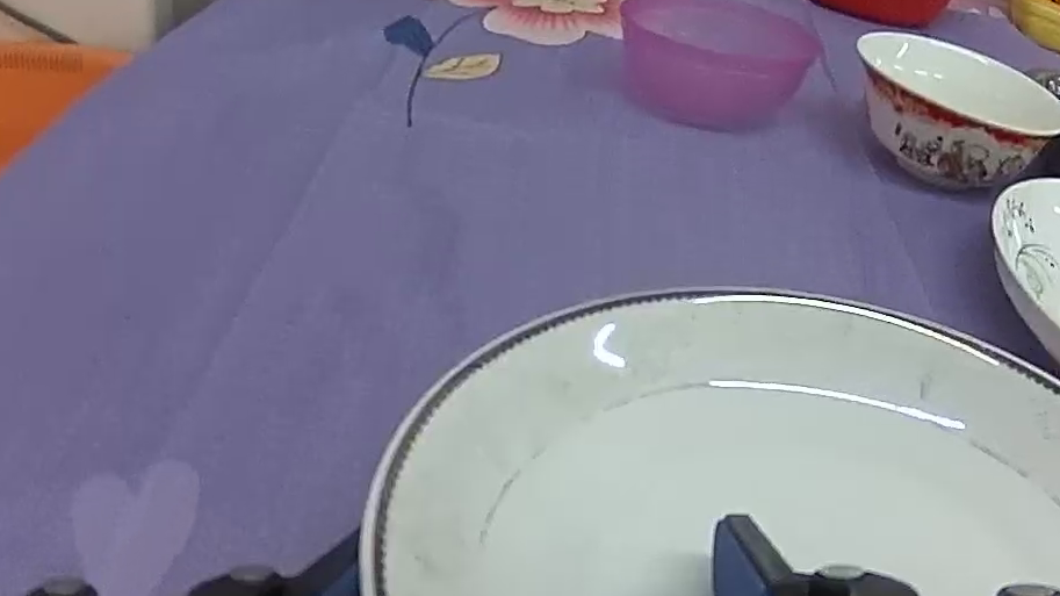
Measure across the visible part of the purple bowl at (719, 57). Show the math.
Real size ~ 8.8 cm
Edge pixels: (622, 53), (808, 72)
Apparent size = sqrt((808 - 622)**2 + (72 - 53)**2) = 187 px
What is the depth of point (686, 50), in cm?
37.3
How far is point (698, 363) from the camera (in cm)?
18.7
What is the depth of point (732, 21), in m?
0.443
